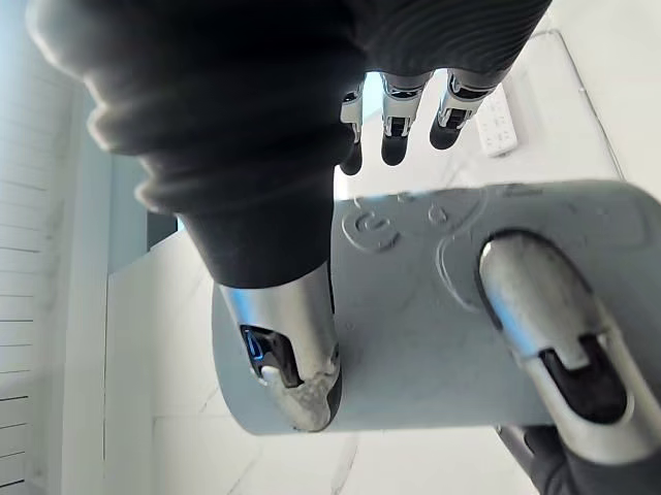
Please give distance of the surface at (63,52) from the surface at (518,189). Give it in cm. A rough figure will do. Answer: 11 cm
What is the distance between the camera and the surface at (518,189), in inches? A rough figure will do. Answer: 4 in
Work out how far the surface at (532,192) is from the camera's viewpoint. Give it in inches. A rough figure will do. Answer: 4 in
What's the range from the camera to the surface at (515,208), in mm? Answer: 91 mm
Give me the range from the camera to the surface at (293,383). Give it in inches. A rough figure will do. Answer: 3 in
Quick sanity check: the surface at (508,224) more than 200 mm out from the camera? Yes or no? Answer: No
